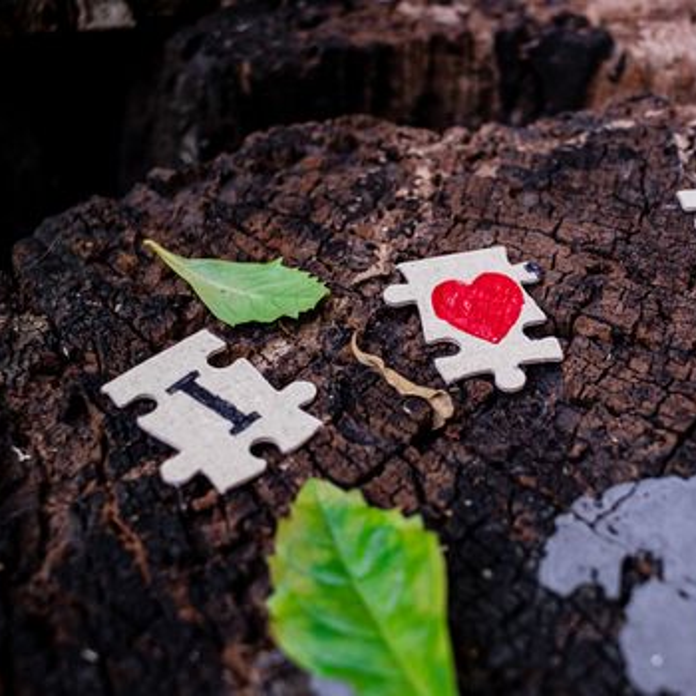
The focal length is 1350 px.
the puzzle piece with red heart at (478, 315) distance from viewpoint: 329 millimetres
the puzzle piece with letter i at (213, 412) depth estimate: 308 millimetres
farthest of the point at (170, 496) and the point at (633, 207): The point at (633, 207)
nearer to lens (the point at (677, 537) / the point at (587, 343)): The point at (677, 537)
